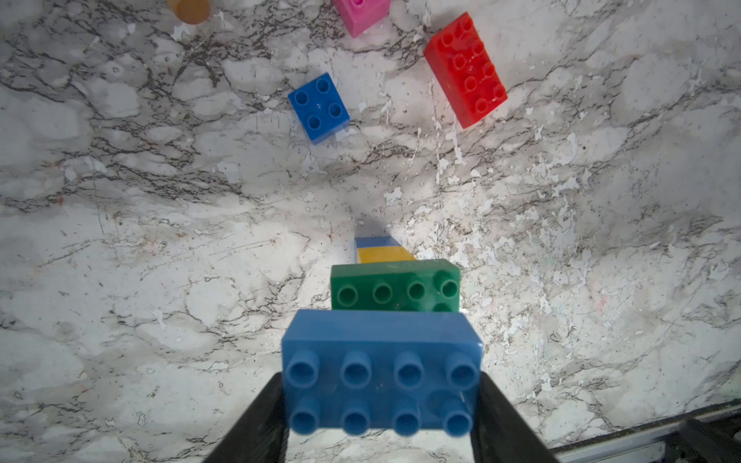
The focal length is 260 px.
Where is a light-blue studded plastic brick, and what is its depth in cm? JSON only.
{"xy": [379, 370], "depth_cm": 7.1}
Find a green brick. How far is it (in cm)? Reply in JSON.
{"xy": [407, 285], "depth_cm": 11.1}
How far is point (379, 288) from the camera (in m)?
0.113
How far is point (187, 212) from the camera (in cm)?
19.7
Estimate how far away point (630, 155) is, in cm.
23.8
